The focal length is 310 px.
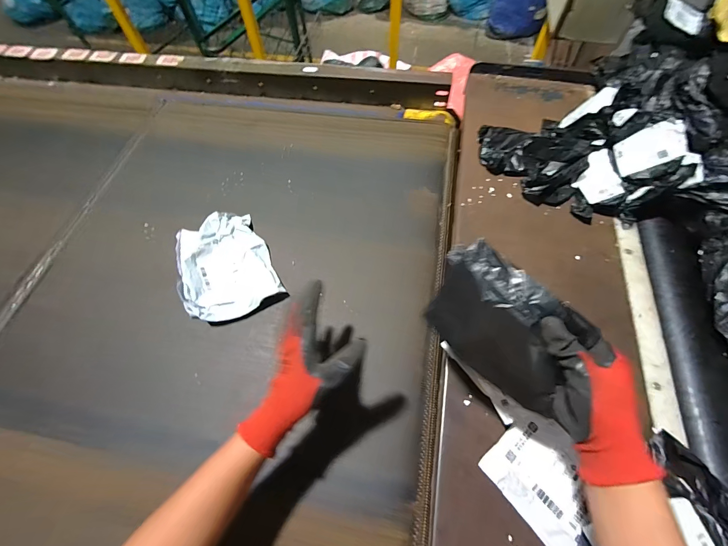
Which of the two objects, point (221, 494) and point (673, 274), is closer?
point (221, 494)

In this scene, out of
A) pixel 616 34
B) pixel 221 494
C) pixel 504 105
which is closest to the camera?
pixel 221 494

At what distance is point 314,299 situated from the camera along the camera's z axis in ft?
1.282

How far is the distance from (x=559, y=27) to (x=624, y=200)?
0.686 metres

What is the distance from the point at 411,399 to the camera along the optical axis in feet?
1.573

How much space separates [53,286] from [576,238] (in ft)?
3.363

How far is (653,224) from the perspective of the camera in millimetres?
601

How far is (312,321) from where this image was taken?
0.381m

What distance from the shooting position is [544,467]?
0.410 m

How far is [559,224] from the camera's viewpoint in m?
0.602

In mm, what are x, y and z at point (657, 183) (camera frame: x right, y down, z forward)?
(529, -161, 558)

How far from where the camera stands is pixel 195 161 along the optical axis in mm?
883

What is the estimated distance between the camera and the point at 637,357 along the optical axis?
48.7 cm

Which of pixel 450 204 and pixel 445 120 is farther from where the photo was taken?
pixel 445 120

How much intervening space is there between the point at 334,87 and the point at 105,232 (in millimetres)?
666

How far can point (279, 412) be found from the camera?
338 millimetres

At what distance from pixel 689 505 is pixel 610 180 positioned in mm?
526

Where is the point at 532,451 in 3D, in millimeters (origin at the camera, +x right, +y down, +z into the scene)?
(226, 240, 417)

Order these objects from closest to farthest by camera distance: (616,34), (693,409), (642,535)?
(642,535) → (693,409) → (616,34)

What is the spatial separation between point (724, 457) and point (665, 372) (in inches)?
4.69

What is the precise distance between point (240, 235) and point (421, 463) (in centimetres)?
51.7

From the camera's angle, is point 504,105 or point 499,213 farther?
point 504,105

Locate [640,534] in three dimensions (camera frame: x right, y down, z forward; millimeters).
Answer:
(229, 217, 257)
